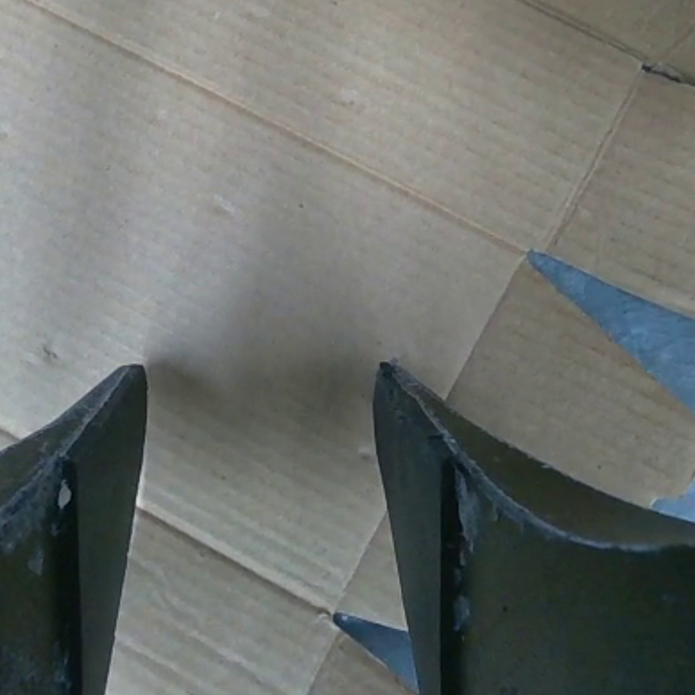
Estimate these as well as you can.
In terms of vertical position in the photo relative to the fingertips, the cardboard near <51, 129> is further up.
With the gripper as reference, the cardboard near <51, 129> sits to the left.
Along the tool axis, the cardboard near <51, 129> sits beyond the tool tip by 5.2 centimetres.
